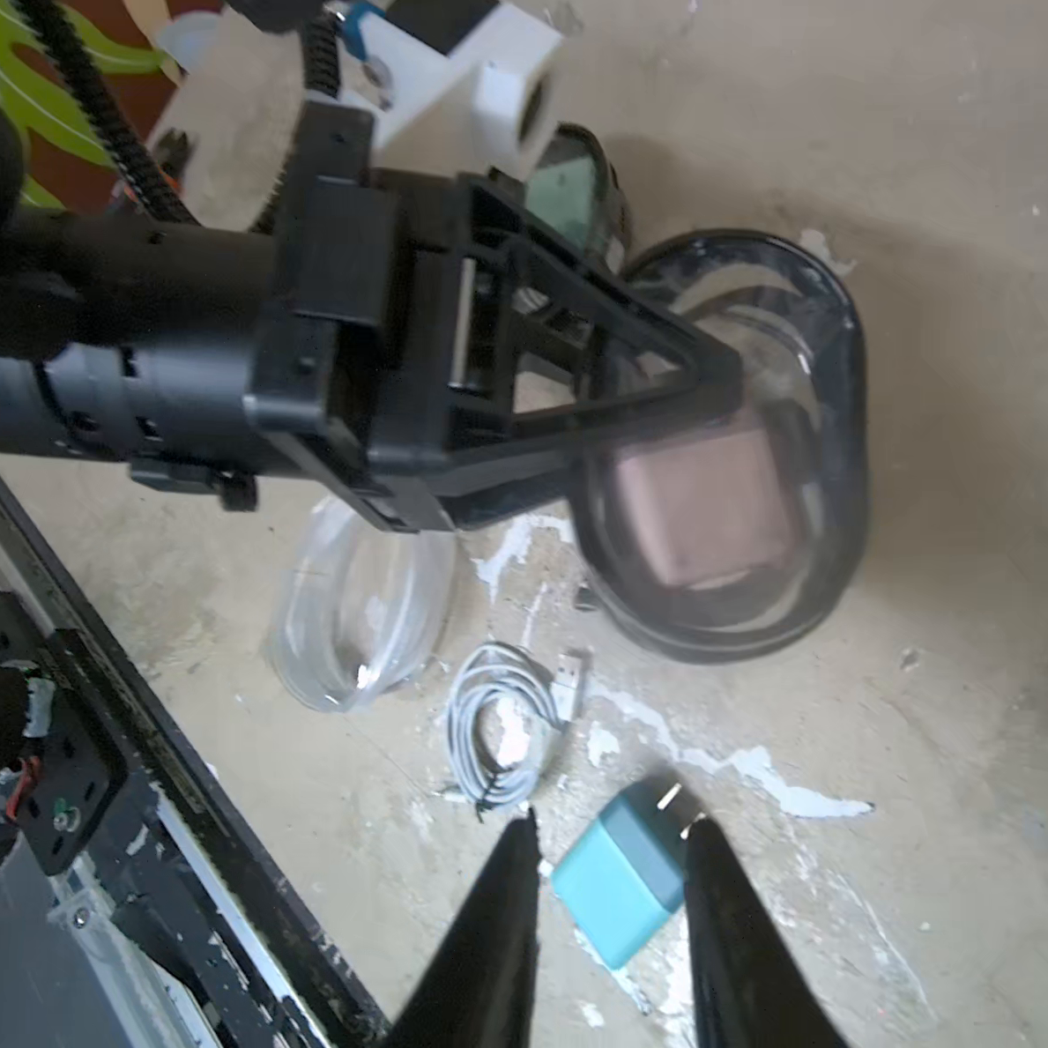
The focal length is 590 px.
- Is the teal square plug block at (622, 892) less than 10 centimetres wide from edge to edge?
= yes
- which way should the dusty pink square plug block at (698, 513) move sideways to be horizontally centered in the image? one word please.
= left
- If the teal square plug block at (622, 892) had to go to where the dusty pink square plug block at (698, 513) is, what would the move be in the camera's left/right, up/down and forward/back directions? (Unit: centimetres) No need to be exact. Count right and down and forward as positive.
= 2, -13, -7
